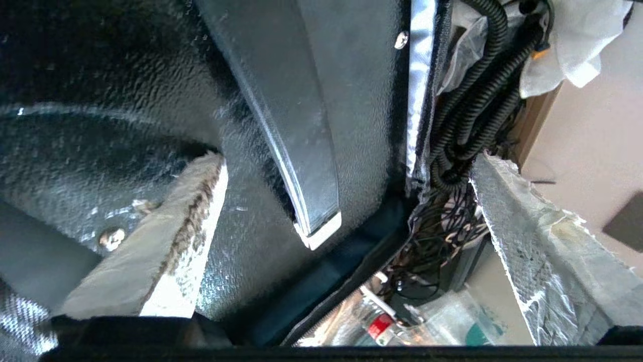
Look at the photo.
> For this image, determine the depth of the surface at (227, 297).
185 mm
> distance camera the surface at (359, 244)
252 mm
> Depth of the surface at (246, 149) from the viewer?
144 mm
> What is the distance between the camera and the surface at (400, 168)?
253 mm
